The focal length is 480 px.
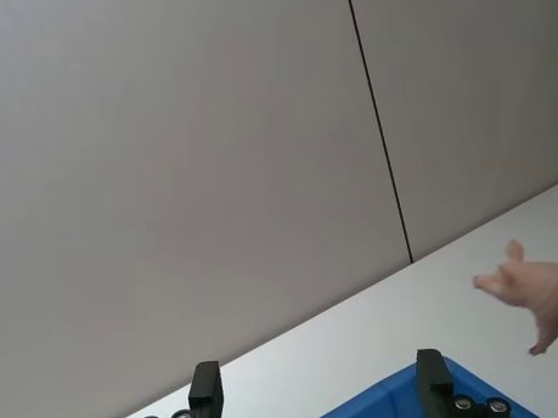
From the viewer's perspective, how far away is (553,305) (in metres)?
0.223

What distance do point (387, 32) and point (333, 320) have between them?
14.05 inches

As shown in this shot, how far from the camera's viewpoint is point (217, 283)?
54.3cm

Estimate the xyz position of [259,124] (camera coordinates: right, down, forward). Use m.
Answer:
(-0.021, -0.094, 0.537)

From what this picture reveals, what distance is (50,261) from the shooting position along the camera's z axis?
0.464 meters

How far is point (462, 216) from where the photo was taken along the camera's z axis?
0.681 meters

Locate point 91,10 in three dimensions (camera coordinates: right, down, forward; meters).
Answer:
(-0.176, -0.187, 0.453)

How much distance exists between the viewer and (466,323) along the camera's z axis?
495 millimetres

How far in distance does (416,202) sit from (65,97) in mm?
441

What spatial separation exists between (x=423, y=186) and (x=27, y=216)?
47.3 cm

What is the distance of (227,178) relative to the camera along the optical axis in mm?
531

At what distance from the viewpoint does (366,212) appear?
613mm

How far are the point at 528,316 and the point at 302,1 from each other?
41.4 centimetres

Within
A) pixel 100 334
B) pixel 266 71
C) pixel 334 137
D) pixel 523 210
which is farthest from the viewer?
pixel 523 210

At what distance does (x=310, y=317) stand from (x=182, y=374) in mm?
168

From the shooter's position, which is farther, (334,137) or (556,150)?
(556,150)

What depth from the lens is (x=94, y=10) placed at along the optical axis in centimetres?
45.4

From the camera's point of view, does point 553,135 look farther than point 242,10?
Yes

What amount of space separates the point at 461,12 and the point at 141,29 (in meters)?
0.409

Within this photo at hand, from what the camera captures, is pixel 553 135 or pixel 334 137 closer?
pixel 334 137

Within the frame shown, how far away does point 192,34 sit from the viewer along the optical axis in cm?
49.3

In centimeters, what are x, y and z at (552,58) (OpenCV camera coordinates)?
(40.5, -22.3, 69.3)

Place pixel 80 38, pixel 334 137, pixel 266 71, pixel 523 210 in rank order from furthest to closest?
pixel 523 210 > pixel 334 137 > pixel 266 71 > pixel 80 38
